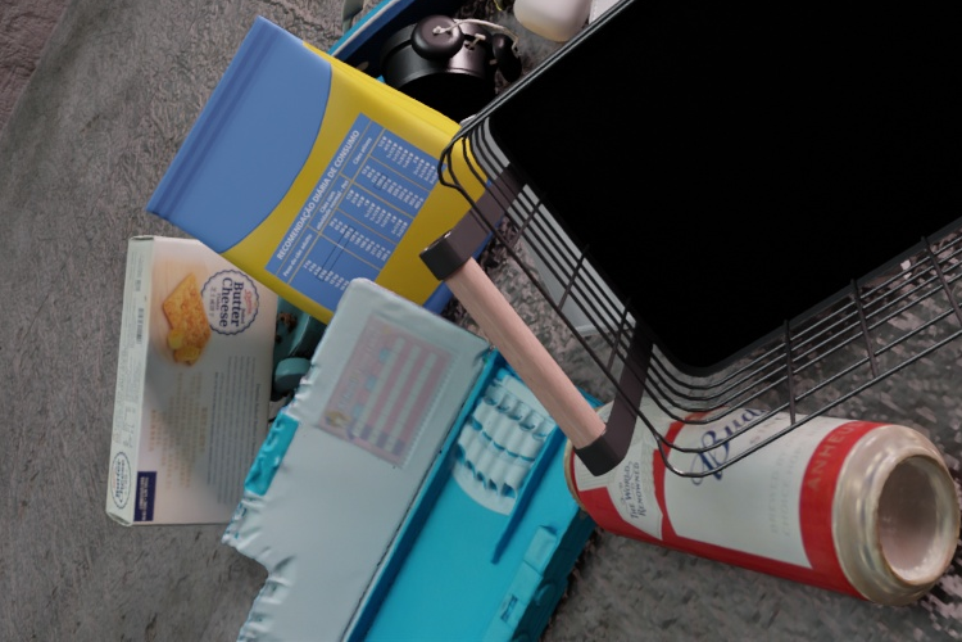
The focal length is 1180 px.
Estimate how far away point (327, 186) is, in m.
0.751
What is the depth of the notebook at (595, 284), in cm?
59.6
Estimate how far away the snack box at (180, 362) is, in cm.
88.2
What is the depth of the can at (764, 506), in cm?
50.6
